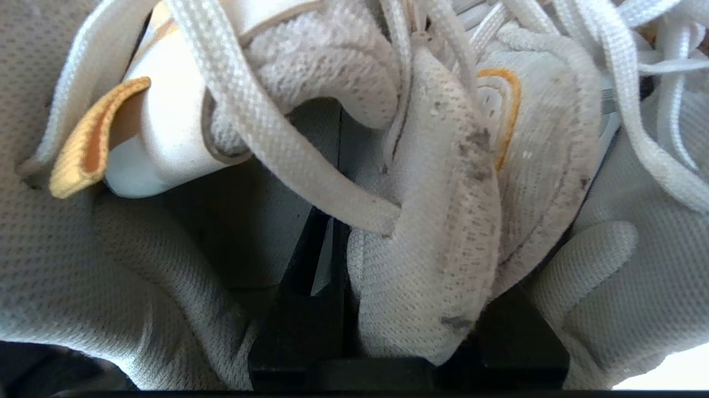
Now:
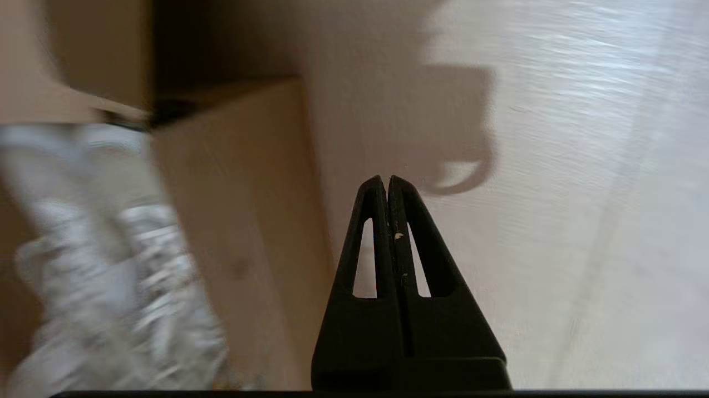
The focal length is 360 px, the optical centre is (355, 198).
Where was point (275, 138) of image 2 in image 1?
out of view
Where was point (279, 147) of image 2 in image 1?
out of view
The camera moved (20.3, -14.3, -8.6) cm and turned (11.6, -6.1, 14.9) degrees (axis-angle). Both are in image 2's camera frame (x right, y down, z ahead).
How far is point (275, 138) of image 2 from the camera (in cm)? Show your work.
Match in image 1: out of view, so can't triangulate
Estimated depth ~ 18.8 cm
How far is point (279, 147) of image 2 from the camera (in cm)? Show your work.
Match in image 1: out of view, so can't triangulate
Estimated depth ~ 19.3 cm
